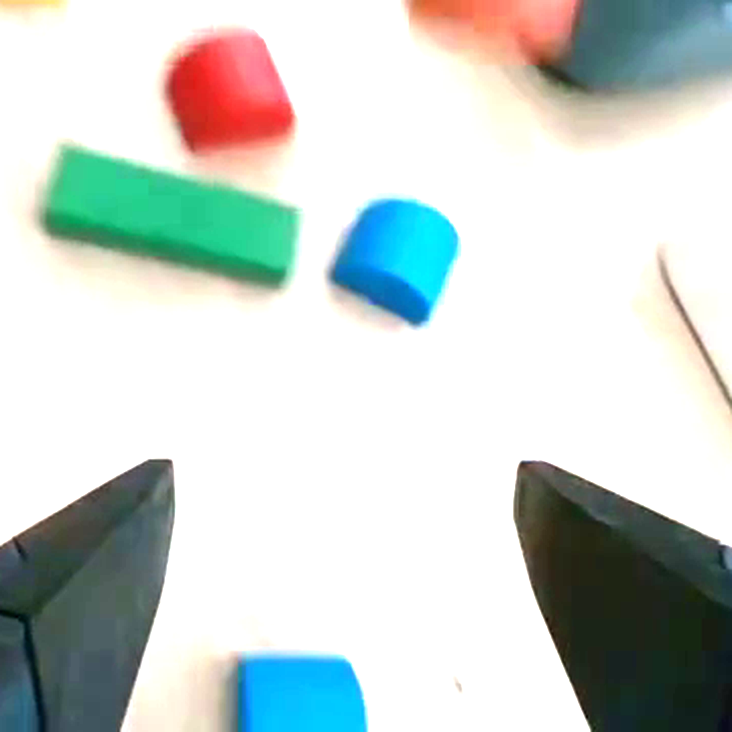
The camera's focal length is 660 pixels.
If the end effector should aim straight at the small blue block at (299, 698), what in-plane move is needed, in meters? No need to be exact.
Shift 0.01 m to the left and 0.07 m down.
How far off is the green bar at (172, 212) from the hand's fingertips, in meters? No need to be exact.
Estimated at 0.11 m.
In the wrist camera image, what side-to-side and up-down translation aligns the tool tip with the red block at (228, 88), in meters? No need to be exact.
0.03 m to the left and 0.07 m up to line up with the red block at (228, 88).
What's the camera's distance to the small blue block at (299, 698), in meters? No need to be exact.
Approximately 0.16 m.
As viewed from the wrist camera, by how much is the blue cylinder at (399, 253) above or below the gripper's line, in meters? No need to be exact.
0.02 m up relative to the gripper axis.
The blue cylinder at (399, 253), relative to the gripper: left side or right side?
Right for the blue cylinder at (399, 253).
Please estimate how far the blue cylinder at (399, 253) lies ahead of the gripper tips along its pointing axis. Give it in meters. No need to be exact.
About 0.10 m.
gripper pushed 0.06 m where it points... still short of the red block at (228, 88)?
Yes
